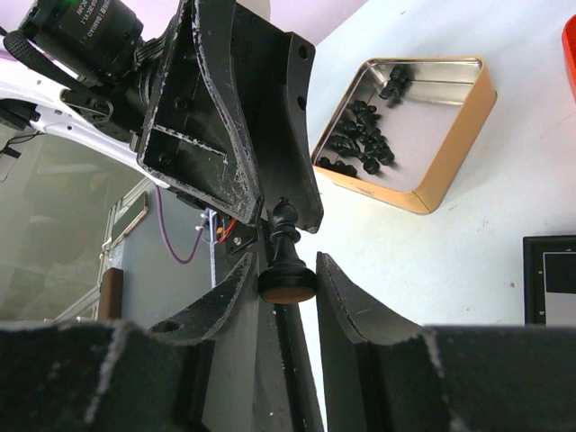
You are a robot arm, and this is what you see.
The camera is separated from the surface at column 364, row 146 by 49.9 cm.
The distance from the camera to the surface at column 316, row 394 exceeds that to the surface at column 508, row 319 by 9.7 cm.
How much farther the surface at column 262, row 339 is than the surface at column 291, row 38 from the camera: 29.8 cm.
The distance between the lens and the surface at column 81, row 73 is 22.3 cm.
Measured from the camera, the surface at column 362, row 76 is 51.4 cm away.
